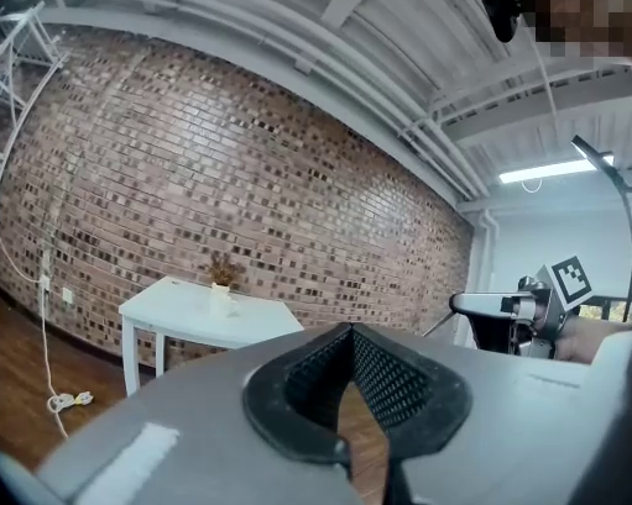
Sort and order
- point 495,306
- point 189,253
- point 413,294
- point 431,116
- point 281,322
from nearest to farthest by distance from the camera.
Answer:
point 495,306, point 281,322, point 189,253, point 431,116, point 413,294

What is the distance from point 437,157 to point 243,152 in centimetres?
201.5

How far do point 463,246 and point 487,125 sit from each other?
1950mm

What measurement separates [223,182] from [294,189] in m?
0.500

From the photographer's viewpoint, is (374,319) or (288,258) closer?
(288,258)

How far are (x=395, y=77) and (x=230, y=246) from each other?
2035mm

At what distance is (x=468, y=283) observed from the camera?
2.577 m

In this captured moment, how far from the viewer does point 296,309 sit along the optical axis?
1411 millimetres

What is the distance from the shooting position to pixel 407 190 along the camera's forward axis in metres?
1.830

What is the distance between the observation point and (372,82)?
3.821 ft

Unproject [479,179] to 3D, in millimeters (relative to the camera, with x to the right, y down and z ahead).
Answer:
(2005, -895, 1676)

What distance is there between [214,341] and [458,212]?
3.239m

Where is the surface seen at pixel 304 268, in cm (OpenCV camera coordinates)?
(-8.5, 12.1, 141.8)

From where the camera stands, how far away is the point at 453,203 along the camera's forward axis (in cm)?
226.7

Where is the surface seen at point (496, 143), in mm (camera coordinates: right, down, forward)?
(2115, -1291, 1374)

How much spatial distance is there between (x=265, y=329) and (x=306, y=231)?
0.770m

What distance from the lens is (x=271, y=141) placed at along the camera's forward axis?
4.063 feet

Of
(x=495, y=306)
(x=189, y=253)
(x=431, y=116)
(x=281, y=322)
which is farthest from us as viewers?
(x=431, y=116)

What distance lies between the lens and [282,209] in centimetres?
132.1

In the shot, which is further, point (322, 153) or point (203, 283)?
point (322, 153)

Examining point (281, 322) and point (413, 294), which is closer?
point (281, 322)

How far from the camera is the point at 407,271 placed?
1.893 meters

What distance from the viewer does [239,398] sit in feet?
0.169
